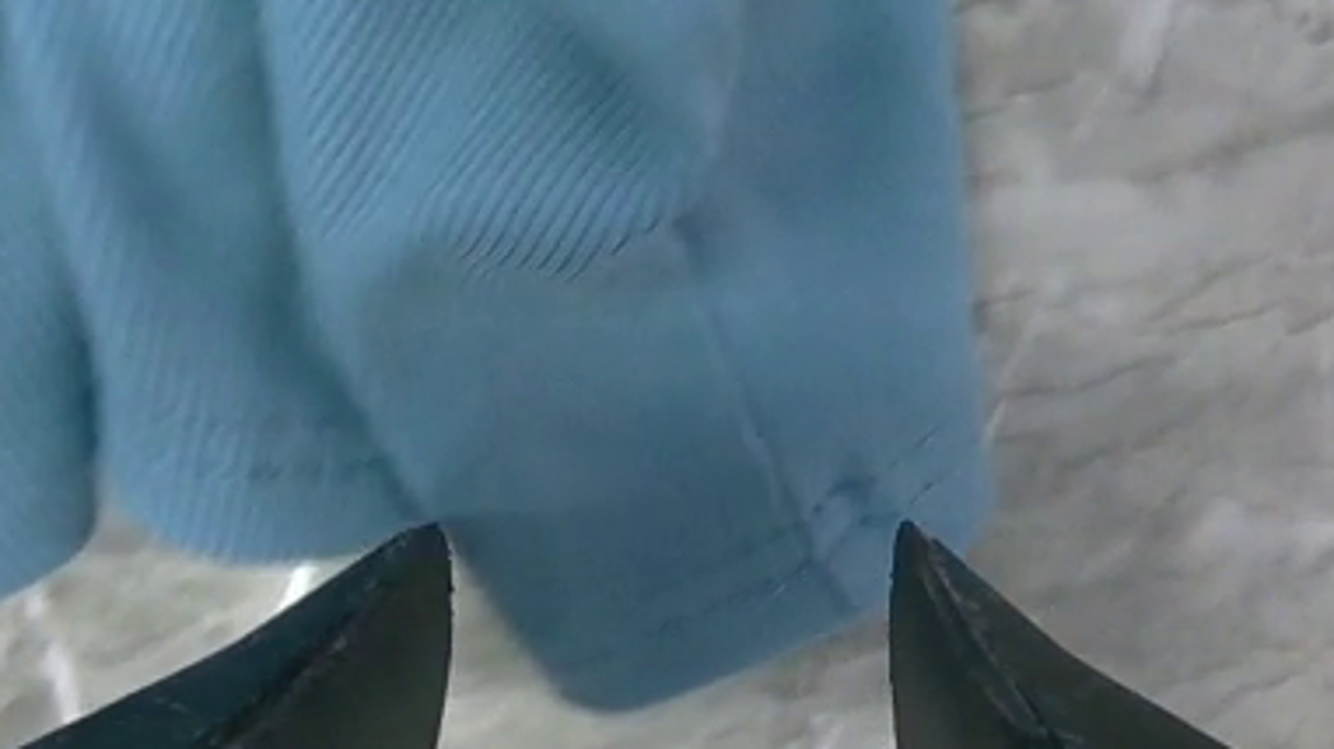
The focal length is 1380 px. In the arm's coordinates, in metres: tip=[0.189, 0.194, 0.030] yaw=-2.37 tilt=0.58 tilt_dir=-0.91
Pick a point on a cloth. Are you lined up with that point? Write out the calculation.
Cloth: pixel (292, 61)
Where the gripper would land: (662, 543)
Error right in the picture ≈ -0.033 m
Error up in the picture ≈ 0.055 m
Picture right, in the arm's axes = (cos(yaw), sin(yaw)) = (cos(-2.37), sin(-2.37)) = (-0.717, -0.697)
Picture up, in the arm's axes = (-sin(yaw), cos(yaw)) = (0.697, -0.717)
Move = error right × picture right + error up × picture up = -0.033 × (-0.717, -0.697) + 0.055 × (0.697, -0.717) = (0.062, -0.016) m
New position = tip + move = (0.189, 0.194) + (0.062, -0.016) = (0.251, 0.178) m
Length of the move = √(0.062² + (-0.016)²) = 0.064 m
Lined up (within 0.02 m)? 0.064 ≥ 0.02, so no
